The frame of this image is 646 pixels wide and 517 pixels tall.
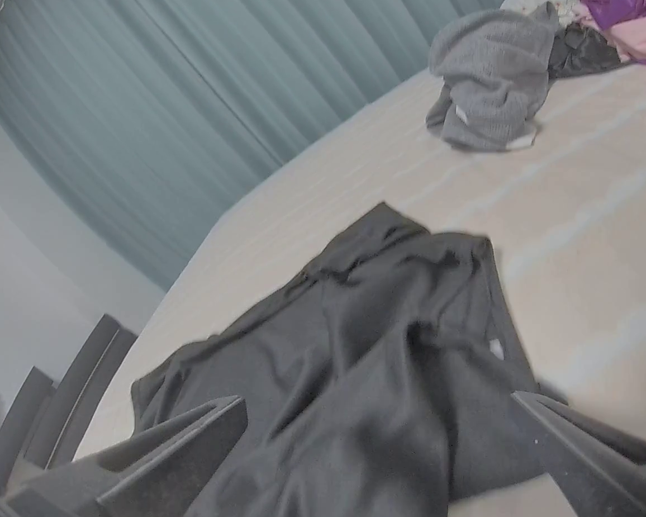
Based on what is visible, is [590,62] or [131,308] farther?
[131,308]

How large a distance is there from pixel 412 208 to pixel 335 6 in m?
1.35

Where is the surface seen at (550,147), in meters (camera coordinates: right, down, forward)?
(0.197, -0.099, 0.197)

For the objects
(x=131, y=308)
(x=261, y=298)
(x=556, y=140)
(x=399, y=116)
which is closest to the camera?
(x=556, y=140)

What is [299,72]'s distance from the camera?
1.28 metres

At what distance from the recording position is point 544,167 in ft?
0.61

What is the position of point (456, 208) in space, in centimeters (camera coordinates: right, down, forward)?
(11.5, -4.4, 23.1)

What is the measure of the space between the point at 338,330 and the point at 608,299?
0.15 m

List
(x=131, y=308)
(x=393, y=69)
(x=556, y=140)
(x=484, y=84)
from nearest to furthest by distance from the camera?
(x=556, y=140) < (x=484, y=84) < (x=393, y=69) < (x=131, y=308)

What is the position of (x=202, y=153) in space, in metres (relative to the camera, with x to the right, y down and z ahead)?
(-0.713, -0.602, 1.602)

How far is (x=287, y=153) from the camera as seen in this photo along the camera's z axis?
1.55m

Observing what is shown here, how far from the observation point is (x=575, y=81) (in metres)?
0.23

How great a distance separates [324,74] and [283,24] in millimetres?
315

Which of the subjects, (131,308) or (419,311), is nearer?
(419,311)

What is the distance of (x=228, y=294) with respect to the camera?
480mm

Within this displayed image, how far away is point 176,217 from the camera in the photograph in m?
1.91

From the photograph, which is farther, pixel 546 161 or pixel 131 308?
pixel 131 308

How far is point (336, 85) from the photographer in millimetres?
1295

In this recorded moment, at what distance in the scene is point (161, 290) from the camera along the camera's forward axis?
2.41m

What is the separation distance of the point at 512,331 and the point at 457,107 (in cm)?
25.2

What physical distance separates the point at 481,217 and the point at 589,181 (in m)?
0.09

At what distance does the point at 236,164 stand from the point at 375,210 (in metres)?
1.54

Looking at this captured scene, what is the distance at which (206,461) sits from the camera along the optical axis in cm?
7.1
